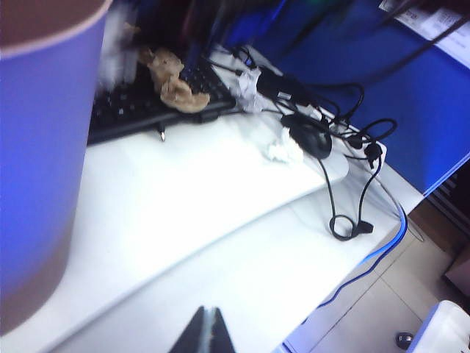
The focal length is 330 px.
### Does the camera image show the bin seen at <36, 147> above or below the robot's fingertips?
Above.

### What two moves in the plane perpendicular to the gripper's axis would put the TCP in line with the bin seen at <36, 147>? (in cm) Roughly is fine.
8cm to the left / 2cm up.

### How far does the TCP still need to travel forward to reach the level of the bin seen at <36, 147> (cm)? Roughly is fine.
7cm.

